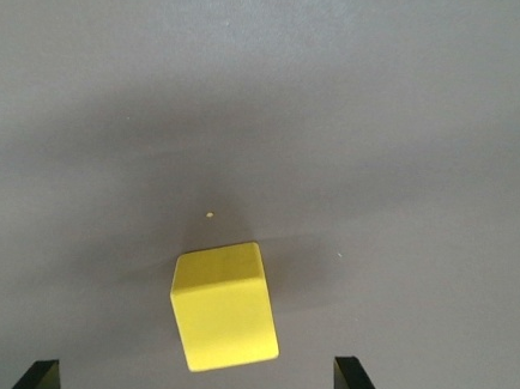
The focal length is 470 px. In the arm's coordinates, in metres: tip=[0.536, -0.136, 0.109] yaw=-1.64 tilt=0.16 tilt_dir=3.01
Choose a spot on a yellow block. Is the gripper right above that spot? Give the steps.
Yellow block: pixel (223, 323)
Spot straight below the gripper: (207, 271)
Offset right in the picture ~ 0.008 m
Offset up in the picture ~ -0.025 m
Picture right, in the arm's axes = (cos(yaw), sin(yaw)) = (cos(-1.64), sin(-1.64)) = (-0.069, -0.998)
Picture up, in the arm's axes = (-sin(yaw), cos(yaw)) = (0.998, -0.069)
Move = offset right * picture right + offset up * picture up = 0.008 * (-0.069, -0.998) + (-0.025) * (0.998, -0.069) = (-0.026, -0.006) m
New position = tip + move = (0.536, -0.136) + (-0.026, -0.006) = (0.510, -0.142) m
Length of the move = sqrt((-0.026)**2 + (-0.006)**2) = 0.027 m
Lined up (within 0.02 m)? 0.027 >= 0.02, so no
